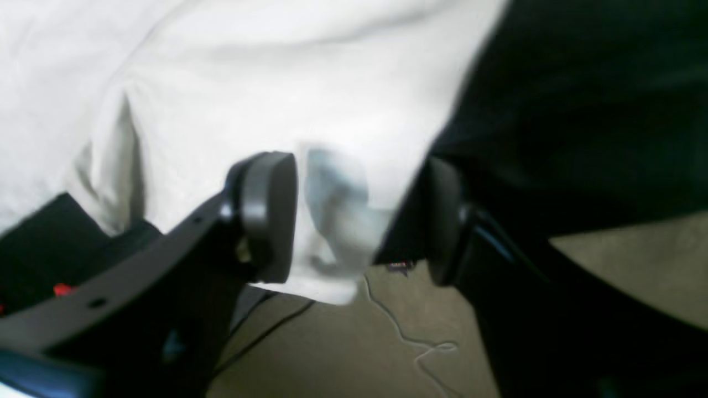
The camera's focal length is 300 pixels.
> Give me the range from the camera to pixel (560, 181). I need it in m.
Its depth is about 0.097 m.
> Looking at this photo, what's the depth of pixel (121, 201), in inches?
Close to 6.9 in.
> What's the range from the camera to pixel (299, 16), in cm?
Its depth is about 10.2 cm.
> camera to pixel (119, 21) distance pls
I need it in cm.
Approximately 13.0 cm.
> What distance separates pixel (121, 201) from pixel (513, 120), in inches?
8.1 in or so.
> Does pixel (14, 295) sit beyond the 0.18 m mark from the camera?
yes
